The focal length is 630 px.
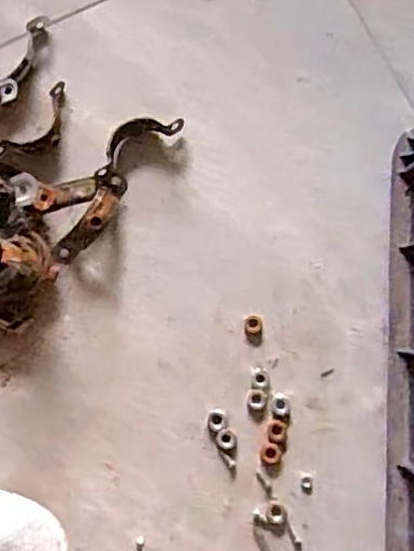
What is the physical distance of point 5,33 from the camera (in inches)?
19.11

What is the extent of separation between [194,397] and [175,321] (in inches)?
2.24

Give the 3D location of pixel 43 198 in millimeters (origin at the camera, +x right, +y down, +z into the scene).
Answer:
(-124, -58, 467)

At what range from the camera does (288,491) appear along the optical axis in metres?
0.484

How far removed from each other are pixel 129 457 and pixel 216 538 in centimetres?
8.2

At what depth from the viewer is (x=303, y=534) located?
1.585ft

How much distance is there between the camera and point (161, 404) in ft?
1.598

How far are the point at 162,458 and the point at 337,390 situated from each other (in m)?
0.138

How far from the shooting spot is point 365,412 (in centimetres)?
49.2

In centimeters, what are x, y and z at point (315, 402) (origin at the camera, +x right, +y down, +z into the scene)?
(8.0, 9.1, 49.2)

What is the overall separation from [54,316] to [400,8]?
396 mm

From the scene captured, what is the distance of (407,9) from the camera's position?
20.96 inches

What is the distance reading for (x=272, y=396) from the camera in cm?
48.7

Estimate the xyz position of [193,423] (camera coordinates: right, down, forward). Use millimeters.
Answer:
(-11, 106, 483)

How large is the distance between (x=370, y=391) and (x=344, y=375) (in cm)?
2.1

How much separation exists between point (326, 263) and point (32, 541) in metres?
0.285

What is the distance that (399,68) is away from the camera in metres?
0.521

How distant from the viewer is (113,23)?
1.663 feet
